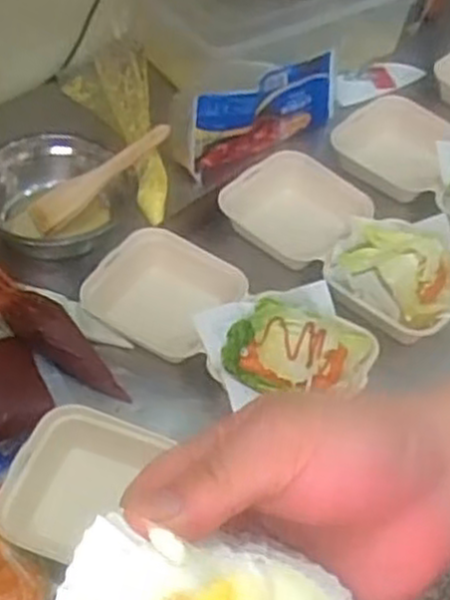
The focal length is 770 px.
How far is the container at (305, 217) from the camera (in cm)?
94.4
